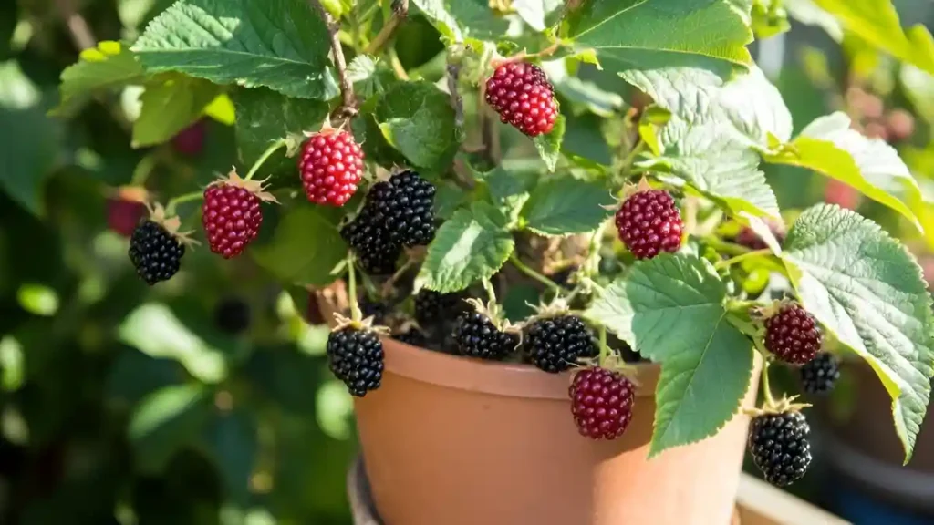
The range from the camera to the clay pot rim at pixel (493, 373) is 468 mm.
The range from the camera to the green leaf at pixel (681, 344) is 438 mm.
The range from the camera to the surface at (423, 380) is 482 mm.
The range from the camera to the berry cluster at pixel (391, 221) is 456 mm.
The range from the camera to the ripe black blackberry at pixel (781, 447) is 464 mm.
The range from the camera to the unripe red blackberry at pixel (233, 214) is 451 mm.
